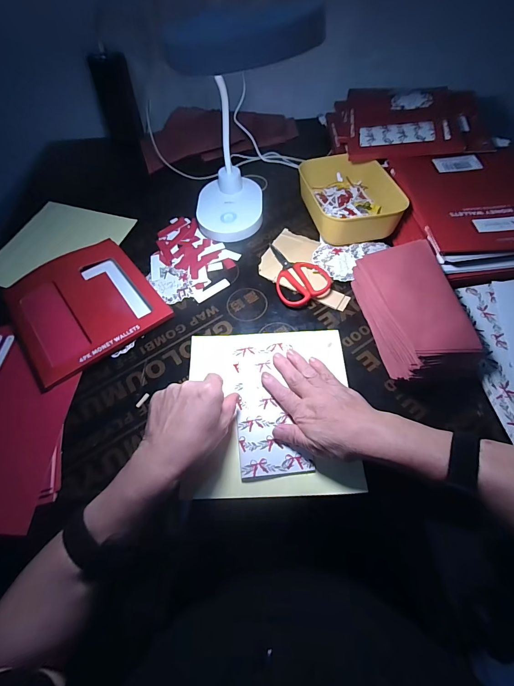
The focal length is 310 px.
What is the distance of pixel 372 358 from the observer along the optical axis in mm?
430

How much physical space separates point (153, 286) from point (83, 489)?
302 millimetres

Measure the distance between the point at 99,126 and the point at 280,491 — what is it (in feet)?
2.893

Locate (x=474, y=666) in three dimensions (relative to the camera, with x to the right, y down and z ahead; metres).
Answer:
(0.359, 0.535, 0.519)

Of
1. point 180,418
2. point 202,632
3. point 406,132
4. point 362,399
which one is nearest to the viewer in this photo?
point 180,418

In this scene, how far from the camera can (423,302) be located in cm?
39.4

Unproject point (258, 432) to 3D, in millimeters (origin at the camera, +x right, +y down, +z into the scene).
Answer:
(1, 110, 385)

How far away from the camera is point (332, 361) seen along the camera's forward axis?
0.429 m

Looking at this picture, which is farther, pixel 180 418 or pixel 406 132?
pixel 406 132

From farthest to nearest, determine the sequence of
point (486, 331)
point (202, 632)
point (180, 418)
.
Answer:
point (202, 632)
point (486, 331)
point (180, 418)

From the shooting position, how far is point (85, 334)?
445mm

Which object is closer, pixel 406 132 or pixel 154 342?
pixel 154 342

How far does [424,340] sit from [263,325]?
21.3 cm

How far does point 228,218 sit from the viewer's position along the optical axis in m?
0.556

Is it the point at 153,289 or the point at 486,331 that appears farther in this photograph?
the point at 153,289

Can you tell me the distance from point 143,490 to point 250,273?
353 mm

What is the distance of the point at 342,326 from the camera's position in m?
0.459

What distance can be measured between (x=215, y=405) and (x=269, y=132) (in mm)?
655

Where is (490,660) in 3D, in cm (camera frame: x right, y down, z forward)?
(37.9, 51.5, 51.0)

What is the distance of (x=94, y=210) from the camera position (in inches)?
25.14

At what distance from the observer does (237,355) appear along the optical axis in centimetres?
44.1

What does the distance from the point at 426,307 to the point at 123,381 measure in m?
0.410

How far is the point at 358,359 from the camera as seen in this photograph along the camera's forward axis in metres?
0.433
